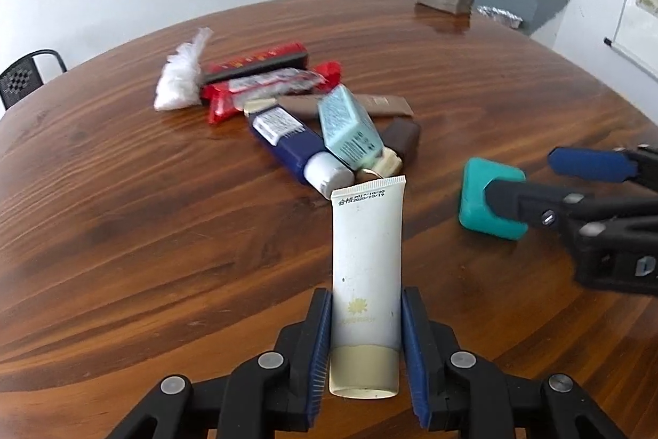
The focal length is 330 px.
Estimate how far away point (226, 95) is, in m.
0.227
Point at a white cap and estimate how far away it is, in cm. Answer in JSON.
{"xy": [329, 174], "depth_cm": 17.4}
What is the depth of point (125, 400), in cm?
10.3
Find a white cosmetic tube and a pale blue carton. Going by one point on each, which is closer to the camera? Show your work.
White cosmetic tube: at (366, 272), depth: about 10.9 cm
Pale blue carton: at (348, 133), depth: about 17.2 cm
Compare the depths: 10.9 < 17.2
Closer to the camera: white cosmetic tube
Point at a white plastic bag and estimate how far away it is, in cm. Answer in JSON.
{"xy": [179, 82], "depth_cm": 23.4}
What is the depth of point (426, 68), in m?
0.313
